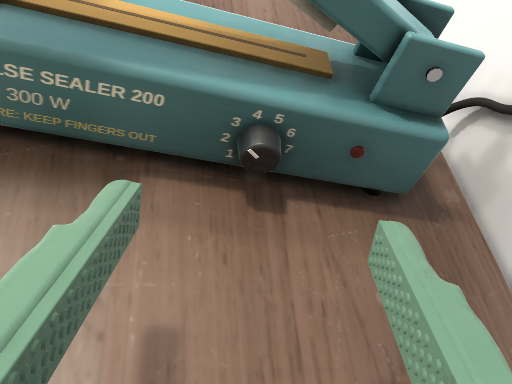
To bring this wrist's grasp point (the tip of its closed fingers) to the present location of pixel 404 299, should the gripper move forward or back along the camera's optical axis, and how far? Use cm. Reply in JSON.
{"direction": "back", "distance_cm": 4.0}

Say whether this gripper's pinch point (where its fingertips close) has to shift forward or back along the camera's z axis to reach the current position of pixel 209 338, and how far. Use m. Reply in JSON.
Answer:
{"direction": "forward", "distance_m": 0.040}

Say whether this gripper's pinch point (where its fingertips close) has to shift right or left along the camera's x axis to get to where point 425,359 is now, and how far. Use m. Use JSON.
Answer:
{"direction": "right", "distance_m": 0.038}

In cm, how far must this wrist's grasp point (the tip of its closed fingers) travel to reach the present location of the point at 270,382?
7.7

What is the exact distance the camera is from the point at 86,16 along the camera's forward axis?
0.23 m

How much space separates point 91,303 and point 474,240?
0.25 m

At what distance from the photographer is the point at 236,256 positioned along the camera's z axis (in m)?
0.24

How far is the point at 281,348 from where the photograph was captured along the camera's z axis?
215 millimetres

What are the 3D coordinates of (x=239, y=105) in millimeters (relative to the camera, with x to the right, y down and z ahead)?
(-8, -43, 239)

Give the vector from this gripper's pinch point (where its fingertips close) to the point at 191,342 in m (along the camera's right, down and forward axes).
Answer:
(-0.028, 0.052, 0.036)

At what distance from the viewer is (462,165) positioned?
1.124 ft

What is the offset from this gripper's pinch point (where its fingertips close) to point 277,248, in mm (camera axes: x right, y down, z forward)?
(11, 19, 84)

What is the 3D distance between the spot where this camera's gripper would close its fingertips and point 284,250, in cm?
8.8

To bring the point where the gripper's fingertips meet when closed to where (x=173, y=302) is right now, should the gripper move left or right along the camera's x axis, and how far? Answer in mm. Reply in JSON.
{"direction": "left", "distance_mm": 37}

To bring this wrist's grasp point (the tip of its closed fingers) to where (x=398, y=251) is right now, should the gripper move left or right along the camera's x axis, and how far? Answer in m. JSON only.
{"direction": "right", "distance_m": 0.042}

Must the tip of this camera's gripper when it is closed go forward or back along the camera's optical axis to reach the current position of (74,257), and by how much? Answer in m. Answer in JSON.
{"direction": "back", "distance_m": 0.053}

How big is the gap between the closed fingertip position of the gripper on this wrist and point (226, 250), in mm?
77

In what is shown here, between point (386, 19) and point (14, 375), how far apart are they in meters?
0.22

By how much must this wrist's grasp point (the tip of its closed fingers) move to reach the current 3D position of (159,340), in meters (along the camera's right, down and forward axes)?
(-0.040, 0.051, 0.033)

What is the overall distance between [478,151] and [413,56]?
12.1 cm
